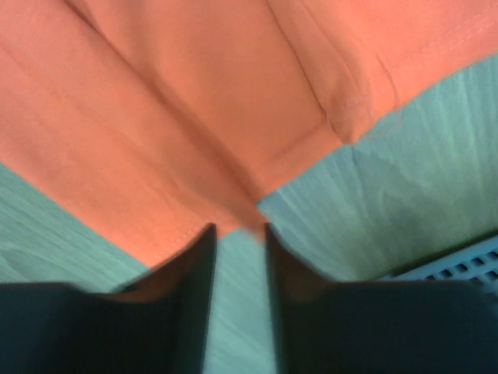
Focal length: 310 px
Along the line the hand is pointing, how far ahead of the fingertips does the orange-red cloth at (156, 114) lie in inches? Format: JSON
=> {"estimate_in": 1.4}
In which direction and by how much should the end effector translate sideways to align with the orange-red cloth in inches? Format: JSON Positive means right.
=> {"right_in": -1.5}
